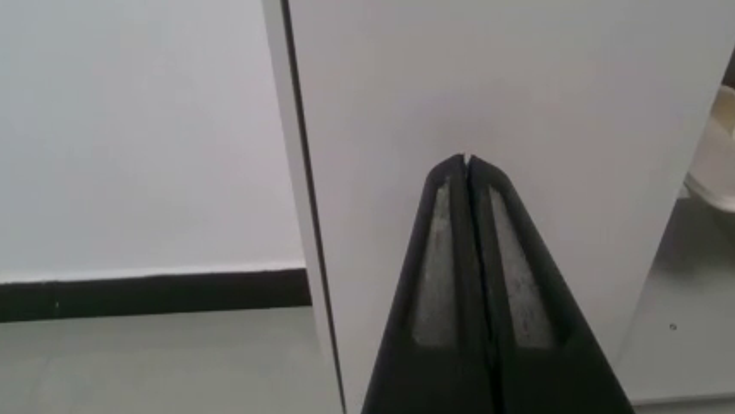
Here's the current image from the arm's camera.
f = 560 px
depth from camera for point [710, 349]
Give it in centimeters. 53.0 cm
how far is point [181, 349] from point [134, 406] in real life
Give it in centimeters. 8.0 cm
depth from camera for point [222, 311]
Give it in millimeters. 763 mm
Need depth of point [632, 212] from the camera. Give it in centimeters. 33.8 cm
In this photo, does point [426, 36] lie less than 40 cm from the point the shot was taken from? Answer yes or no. yes
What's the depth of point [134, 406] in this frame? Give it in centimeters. 67.8 cm
